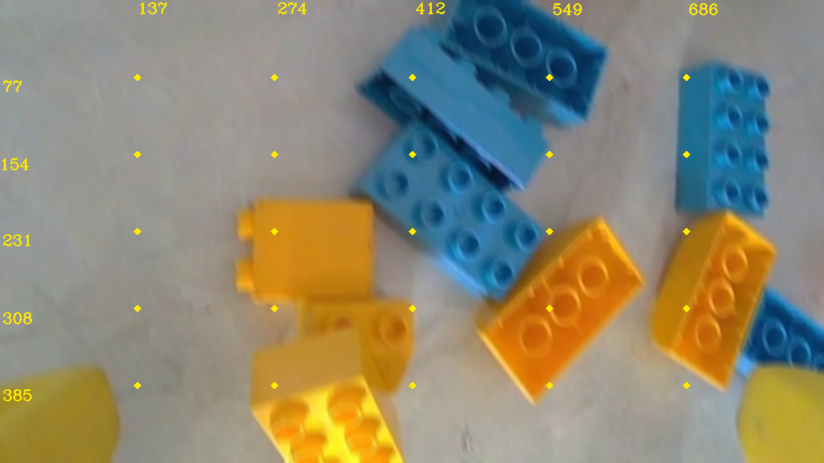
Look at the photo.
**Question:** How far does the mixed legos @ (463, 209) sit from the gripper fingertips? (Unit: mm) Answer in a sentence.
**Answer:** The separation between the fingertips and the mixed legos @ (463, 209) measures 125 mm.

